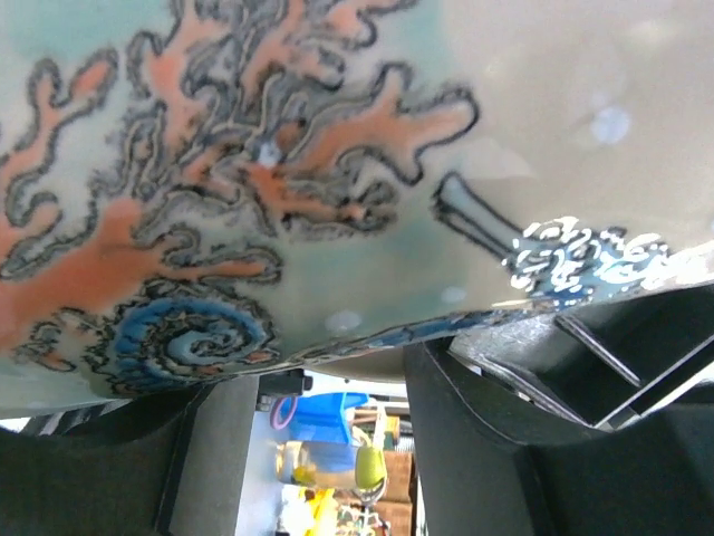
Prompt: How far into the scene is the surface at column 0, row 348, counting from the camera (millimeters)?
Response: About 68 millimeters.

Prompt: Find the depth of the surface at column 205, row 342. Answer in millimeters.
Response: About 74 millimeters.

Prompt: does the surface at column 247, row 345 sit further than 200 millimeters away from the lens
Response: No.

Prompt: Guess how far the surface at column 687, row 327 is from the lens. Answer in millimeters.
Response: About 153 millimeters.

